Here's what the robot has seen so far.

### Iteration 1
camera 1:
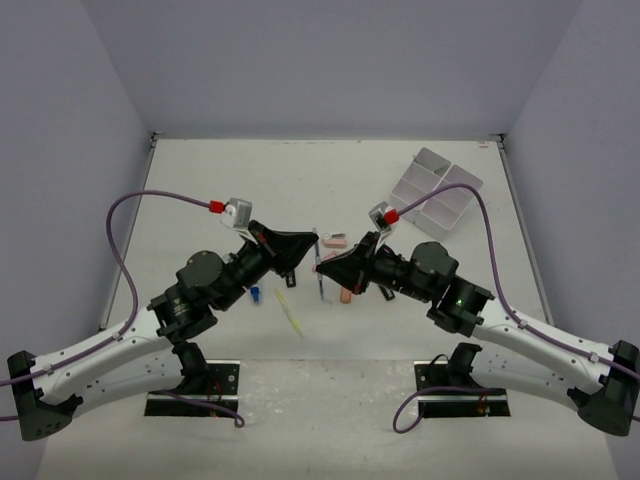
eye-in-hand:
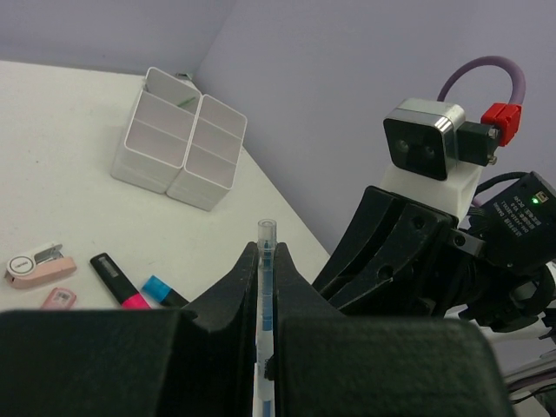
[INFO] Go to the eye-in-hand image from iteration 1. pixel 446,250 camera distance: 19.7 cm

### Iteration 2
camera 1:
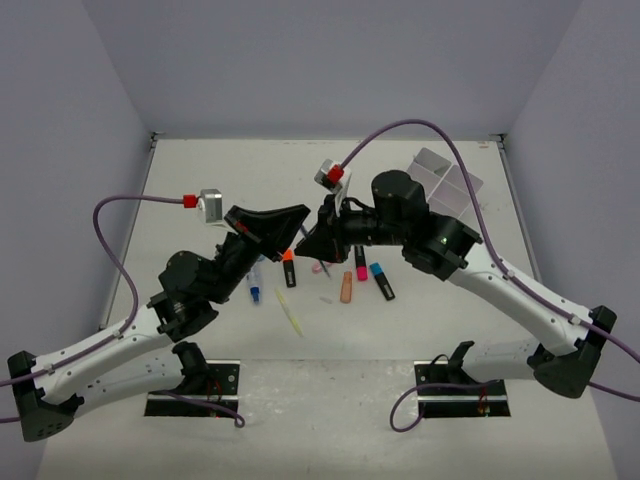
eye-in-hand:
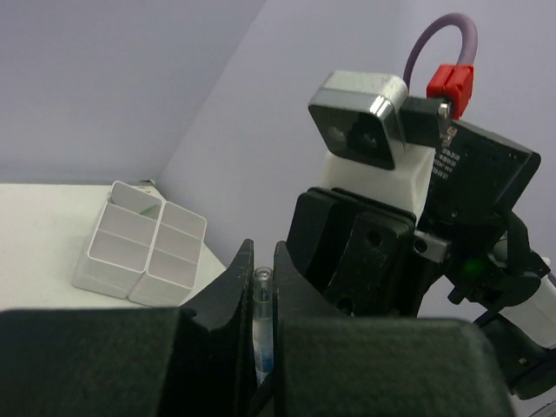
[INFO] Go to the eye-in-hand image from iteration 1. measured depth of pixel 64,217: 45.5 cm
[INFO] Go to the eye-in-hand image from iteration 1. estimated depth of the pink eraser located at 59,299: 37.7 cm
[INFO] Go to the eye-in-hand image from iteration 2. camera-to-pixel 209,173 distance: 94.3 cm
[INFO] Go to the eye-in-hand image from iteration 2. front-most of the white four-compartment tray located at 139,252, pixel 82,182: The white four-compartment tray located at 139,252
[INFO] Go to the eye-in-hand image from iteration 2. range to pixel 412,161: 16.6 cm
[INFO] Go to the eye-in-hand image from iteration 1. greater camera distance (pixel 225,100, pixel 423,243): Pixel 225,100
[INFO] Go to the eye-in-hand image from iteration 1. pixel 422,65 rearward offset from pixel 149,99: 10.2 cm
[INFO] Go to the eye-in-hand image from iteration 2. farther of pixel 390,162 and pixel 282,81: Pixel 282,81
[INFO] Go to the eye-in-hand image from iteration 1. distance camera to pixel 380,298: 18.8 cm
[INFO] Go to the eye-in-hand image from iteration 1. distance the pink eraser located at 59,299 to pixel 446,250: 39.9 cm
